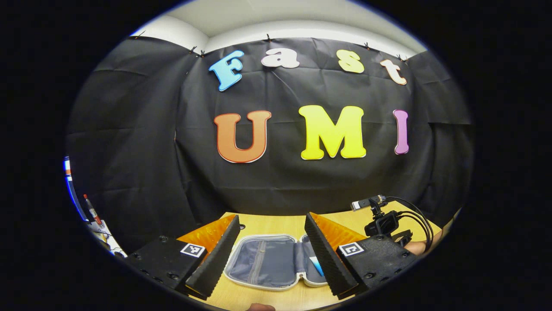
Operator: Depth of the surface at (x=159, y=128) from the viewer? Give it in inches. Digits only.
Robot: 21
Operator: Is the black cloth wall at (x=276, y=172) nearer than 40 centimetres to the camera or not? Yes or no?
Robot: no
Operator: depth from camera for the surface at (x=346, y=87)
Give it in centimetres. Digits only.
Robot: 57
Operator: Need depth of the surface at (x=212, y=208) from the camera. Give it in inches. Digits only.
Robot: 28
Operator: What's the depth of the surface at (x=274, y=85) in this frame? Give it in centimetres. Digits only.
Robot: 64
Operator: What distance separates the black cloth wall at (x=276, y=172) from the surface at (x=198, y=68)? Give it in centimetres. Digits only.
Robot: 94
